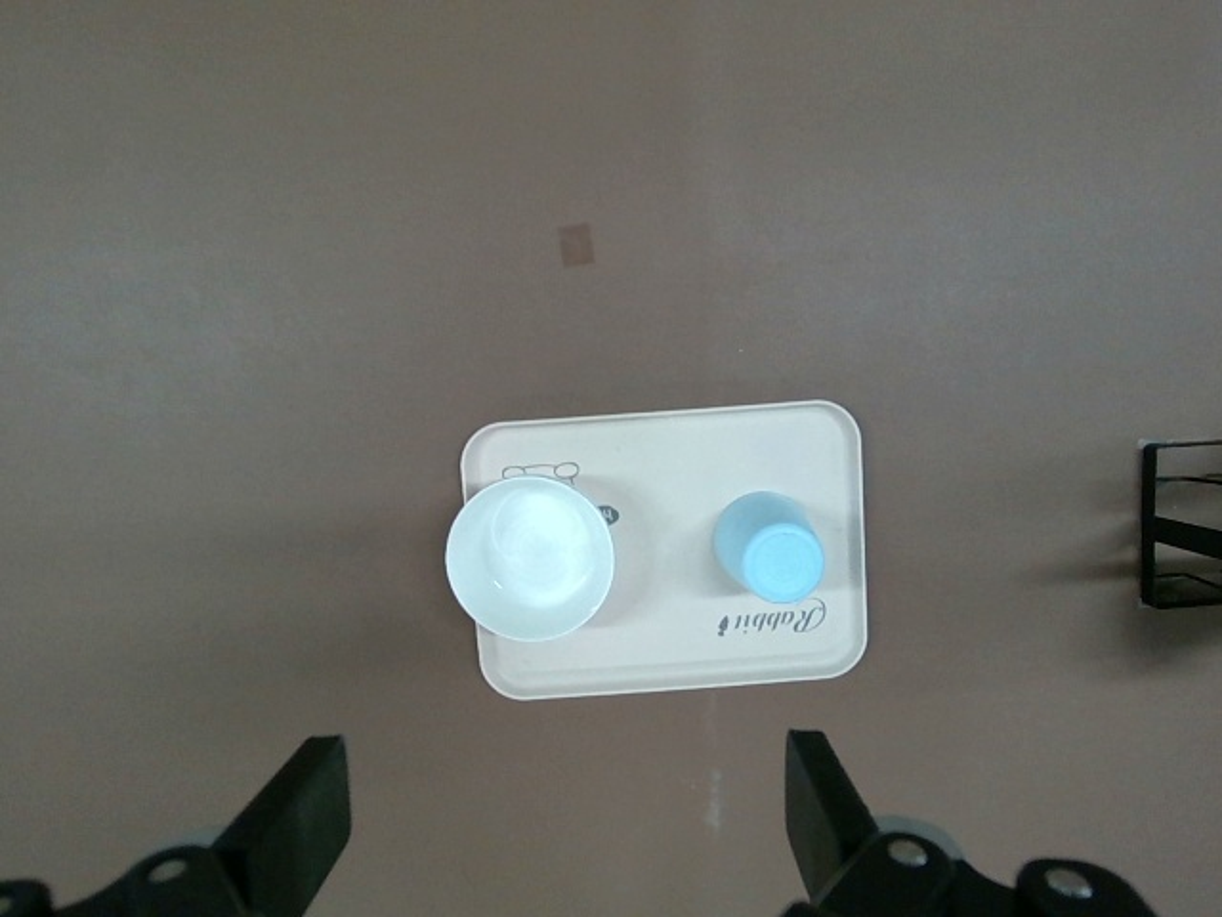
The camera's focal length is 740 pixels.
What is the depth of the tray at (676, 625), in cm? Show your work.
Physical size: about 21.9 cm
Edge pixels: (657, 413), (677, 688)
Size in the image = sqrt((677 - 657)^2 + (688 - 413)^2) = 276 px
Depth = focal length * physical size / size in the image = 740 * 21.9 / 276 = 58.7 cm
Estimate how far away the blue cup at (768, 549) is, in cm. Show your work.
Physical size: about 6.6 cm
Edge pixels: (727, 572), (811, 526)
Size in the image = sqrt((811 - 727)^2 + (572 - 526)^2) = 96 px
Depth = focal length * physical size / size in the image = 740 * 6.6 / 96 = 50.9 cm
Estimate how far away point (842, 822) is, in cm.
11.5
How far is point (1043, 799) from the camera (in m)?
0.60
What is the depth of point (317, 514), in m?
0.57
